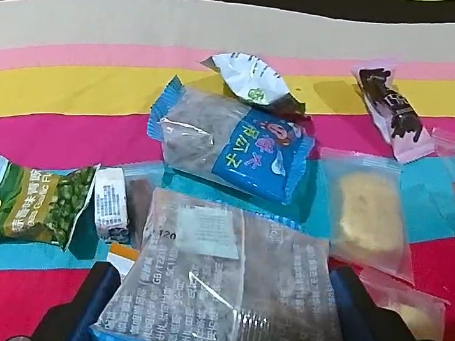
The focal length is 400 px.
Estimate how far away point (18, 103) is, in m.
0.238
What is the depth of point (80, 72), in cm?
25.9
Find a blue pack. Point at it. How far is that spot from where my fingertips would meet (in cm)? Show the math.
Where the fingertips would meet: pixel (222, 270), depth: about 13.1 cm
Blue pack: pixel (213, 137), depth: about 20.0 cm
Ahead = object depth - fingertip depth = 20.0 - 13.1 = 6.9 cm
Right of the fingertips: about -0.5 cm
Down from the fingertips: about -5.0 cm
Straight-line distance = sqrt(ahead^2 + right^2 + down^2) = sqrt(6.9^2 + (-0.5)^2 + (-5.0)^2) = 8.5 cm
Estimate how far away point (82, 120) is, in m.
0.236
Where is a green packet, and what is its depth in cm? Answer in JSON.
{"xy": [22, 203], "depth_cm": 18.0}
